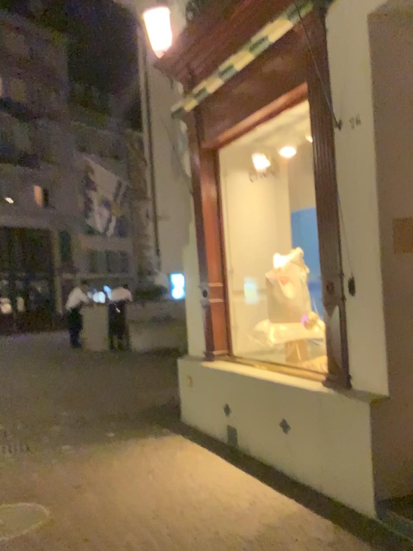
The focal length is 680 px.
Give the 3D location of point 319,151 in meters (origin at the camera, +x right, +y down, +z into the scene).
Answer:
(0.73, -0.80, 4.44)

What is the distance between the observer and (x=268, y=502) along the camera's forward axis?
175 inches

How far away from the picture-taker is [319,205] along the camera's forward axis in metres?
4.51

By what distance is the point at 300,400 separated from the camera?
15.6ft

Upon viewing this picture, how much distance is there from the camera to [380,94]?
3968mm

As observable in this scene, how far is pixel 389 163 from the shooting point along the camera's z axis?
3973mm

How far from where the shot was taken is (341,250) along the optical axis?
14.4 feet

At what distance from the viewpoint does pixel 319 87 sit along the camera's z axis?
4.45m

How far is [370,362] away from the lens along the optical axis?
13.1ft

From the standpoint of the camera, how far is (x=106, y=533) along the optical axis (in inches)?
163

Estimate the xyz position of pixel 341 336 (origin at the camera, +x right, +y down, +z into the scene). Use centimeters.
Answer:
(89, 40, 443)

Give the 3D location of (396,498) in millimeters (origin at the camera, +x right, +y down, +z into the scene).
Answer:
(1107, 1301, 3886)
